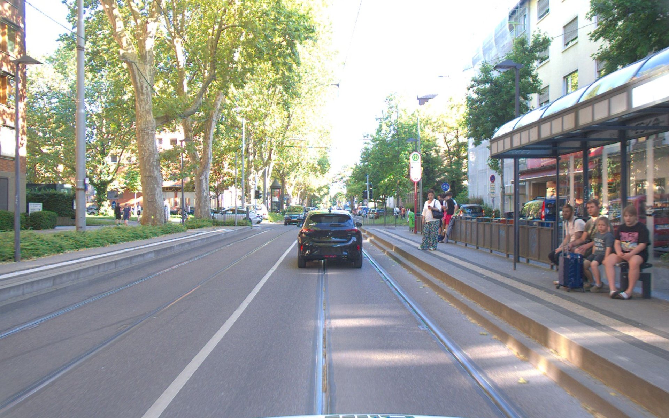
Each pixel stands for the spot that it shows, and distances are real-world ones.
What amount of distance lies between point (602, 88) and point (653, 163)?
6.36 ft

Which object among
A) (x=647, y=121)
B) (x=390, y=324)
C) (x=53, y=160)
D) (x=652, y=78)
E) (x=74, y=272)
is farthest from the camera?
(x=53, y=160)

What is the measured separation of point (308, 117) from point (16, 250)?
49.5 meters

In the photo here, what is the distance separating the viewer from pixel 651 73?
229 inches

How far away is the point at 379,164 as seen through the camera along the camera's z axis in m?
63.8

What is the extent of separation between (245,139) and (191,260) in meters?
45.5

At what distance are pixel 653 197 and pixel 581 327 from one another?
11.7 feet

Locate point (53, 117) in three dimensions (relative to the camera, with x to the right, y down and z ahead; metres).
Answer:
(-34.26, -10.05, 67.37)

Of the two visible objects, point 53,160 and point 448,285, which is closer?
point 448,285

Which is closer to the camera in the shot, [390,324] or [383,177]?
[390,324]

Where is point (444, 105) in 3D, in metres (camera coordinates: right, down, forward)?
(14.31, -13.03, 76.68)

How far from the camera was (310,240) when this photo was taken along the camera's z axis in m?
13.8

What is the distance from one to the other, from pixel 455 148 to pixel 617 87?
64.9 metres

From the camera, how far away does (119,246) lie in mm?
18002

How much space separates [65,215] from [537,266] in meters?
40.5

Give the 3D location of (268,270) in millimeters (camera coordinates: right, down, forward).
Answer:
(-1734, 1501, 13627)

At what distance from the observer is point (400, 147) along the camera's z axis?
6398 cm

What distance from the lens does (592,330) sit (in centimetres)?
549

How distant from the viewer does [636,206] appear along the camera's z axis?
26.1 feet

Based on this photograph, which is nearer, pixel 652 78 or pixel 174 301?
pixel 652 78

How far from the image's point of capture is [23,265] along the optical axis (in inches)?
483

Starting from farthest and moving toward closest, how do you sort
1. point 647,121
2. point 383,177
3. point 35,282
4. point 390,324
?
1. point 383,177
2. point 35,282
3. point 647,121
4. point 390,324

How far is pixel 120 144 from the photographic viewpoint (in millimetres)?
68676
